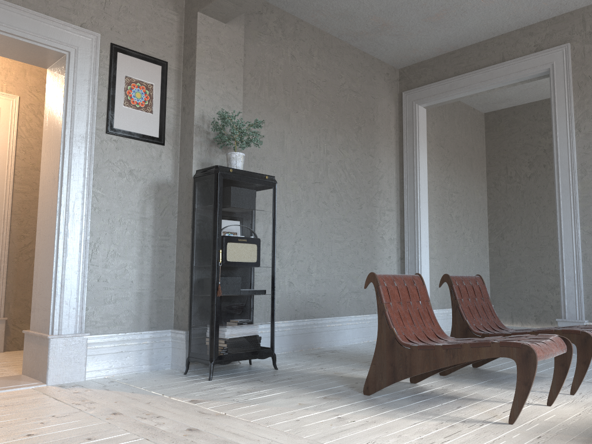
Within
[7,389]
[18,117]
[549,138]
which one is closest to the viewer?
[7,389]

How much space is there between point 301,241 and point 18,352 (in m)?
2.77

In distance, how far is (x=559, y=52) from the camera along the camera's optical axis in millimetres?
5050

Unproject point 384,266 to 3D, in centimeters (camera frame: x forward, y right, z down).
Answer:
(592, 77, 52)

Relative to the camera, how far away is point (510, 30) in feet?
17.8

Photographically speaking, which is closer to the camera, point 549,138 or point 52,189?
point 52,189

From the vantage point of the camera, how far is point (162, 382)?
3.33 metres

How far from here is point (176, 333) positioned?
381 centimetres

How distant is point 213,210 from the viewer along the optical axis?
3566 mm

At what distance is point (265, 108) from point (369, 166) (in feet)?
5.18

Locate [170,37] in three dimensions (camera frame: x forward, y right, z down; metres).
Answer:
(4.08, -1.18, -1.47)

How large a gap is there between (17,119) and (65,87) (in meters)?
1.82

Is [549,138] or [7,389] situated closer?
[7,389]

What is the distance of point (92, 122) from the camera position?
356cm

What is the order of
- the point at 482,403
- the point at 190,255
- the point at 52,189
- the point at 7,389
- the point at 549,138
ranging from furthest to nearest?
the point at 549,138 → the point at 190,255 → the point at 52,189 → the point at 7,389 → the point at 482,403

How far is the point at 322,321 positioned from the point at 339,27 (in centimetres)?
305

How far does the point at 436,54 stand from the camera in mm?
6015

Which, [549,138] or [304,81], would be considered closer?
[304,81]

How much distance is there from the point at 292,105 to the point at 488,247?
433cm

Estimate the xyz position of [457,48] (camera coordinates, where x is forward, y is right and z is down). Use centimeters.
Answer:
(586, 159, -198)

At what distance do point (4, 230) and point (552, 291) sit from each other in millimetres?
6714

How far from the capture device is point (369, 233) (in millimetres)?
5759

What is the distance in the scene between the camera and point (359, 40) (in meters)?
5.66
